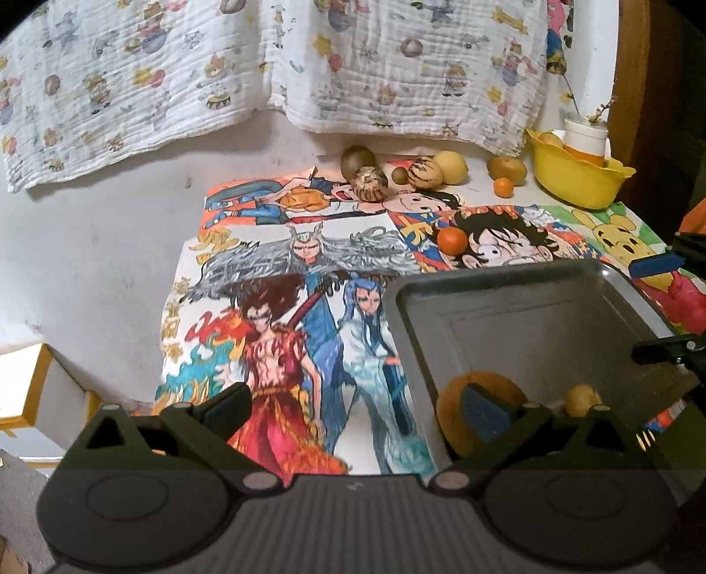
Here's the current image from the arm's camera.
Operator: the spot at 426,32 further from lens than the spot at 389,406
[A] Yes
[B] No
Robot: [A]
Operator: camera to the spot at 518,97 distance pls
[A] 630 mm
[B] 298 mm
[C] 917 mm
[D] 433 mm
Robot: [D]
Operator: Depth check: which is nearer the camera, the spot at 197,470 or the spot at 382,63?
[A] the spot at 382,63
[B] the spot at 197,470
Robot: [B]
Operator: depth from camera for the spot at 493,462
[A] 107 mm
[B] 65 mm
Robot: [B]
